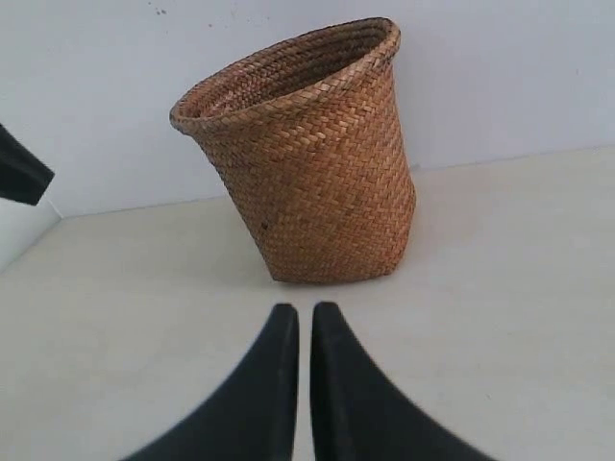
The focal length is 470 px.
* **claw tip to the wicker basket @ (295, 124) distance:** 319 mm
